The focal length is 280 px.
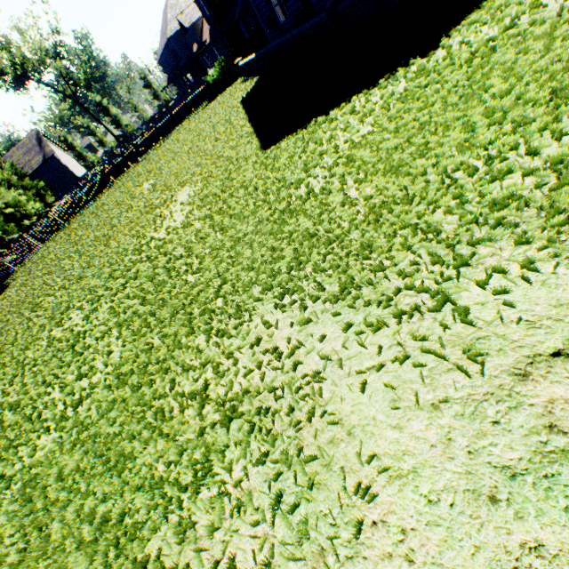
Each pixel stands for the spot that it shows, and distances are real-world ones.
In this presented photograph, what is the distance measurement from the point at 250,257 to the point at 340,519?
2992mm

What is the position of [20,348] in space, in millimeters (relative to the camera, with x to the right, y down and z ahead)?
(-6891, 1662, 7438)

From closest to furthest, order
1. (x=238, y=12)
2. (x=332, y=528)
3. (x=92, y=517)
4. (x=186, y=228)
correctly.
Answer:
(x=332, y=528), (x=92, y=517), (x=186, y=228), (x=238, y=12)

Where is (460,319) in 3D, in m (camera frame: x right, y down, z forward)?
(1.20, 0.24, 1.93)

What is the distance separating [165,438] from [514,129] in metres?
4.47

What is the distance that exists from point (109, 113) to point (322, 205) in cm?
8020

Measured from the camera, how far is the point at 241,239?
14.5 ft

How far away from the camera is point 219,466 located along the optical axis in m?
2.18

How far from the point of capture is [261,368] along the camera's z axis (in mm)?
2646

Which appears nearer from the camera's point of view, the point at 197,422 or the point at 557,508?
the point at 557,508

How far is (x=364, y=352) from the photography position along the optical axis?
7.20 ft

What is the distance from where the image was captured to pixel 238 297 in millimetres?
3479

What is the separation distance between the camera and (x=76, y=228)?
17.0m

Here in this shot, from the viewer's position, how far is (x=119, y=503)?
2.48m

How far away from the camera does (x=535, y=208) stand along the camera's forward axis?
2.16 m

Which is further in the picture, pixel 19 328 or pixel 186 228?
pixel 19 328

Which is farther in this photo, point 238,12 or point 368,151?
point 238,12

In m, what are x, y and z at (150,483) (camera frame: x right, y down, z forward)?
(-1.15, 1.71, 2.44)

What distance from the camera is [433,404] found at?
1.74 metres

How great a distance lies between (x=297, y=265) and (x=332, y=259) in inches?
17.1

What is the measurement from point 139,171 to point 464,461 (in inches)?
825

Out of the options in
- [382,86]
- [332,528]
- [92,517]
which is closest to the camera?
[332,528]

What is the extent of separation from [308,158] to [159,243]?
3.80 meters
